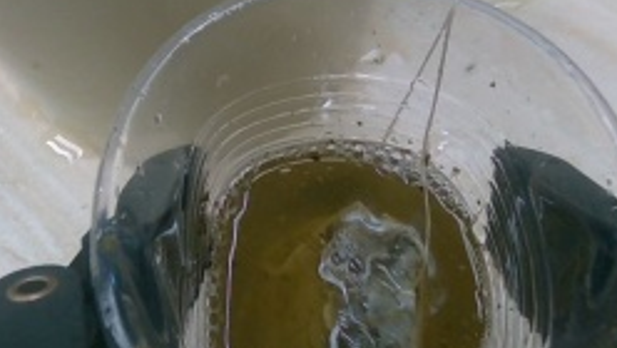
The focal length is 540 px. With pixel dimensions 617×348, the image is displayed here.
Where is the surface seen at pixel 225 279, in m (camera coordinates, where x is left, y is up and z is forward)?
(0.021, -0.027, 0.140)

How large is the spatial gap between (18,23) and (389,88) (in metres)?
0.085

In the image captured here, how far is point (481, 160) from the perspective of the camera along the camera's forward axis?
129 mm

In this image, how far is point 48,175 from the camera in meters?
0.175

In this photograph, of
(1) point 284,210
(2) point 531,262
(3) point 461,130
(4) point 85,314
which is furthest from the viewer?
(1) point 284,210

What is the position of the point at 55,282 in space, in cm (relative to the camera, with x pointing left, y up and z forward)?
(3.3, -1.4, 7.0)

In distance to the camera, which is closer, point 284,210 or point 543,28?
point 284,210

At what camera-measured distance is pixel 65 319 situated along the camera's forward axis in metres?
0.063

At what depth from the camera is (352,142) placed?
149mm

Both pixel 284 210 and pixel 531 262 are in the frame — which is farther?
pixel 284 210

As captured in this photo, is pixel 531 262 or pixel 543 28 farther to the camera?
pixel 543 28

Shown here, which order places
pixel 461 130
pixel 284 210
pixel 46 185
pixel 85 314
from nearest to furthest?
1. pixel 85 314
2. pixel 461 130
3. pixel 284 210
4. pixel 46 185

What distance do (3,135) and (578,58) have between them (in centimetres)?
20.8

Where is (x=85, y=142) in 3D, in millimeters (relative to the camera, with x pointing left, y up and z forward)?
(74, 10, 177)

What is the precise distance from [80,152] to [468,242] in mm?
126

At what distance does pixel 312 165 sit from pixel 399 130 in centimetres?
2.6

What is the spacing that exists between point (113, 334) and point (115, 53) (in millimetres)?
52

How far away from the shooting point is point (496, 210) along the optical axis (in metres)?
0.127

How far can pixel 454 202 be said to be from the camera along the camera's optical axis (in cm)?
14.4

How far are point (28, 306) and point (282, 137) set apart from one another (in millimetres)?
85

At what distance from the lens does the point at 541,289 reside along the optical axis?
0.103 m

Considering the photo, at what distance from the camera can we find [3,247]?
6.48 inches

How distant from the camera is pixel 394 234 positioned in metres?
0.153
